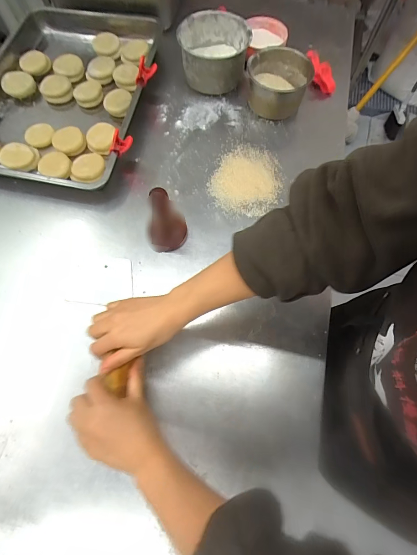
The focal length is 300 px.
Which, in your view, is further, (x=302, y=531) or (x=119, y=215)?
(x=119, y=215)

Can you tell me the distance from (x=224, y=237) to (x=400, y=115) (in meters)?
1.668

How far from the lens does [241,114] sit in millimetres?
641

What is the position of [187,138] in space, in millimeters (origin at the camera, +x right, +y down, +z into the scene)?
(-44, -292, 623)

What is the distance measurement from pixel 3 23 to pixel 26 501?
2121 millimetres

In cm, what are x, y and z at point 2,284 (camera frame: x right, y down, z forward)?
(-36.7, 1.2, 52.8)

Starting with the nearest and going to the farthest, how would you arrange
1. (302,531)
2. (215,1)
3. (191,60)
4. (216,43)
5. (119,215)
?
(302,531) < (119,215) < (191,60) < (216,43) < (215,1)

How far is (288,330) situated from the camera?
0.485 metres

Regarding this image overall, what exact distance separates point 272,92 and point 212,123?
0.135 m

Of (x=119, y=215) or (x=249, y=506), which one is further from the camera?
(x=119, y=215)

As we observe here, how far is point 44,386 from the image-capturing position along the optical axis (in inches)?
18.19

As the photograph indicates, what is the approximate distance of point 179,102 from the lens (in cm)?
65.7

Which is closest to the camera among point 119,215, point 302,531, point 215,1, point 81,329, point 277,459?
point 302,531

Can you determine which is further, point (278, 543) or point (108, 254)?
point (108, 254)

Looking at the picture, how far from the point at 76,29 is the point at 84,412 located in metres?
0.854

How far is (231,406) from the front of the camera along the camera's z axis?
44.2 centimetres

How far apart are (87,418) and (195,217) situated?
0.367 metres

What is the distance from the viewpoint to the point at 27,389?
46.1cm

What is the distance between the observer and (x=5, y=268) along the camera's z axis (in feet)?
1.756

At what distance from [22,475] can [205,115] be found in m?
0.719

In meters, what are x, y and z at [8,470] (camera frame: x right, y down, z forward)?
(-0.281, 0.272, 0.417)

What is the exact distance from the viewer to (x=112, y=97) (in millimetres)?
621

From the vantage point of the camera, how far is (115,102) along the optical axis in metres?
0.620
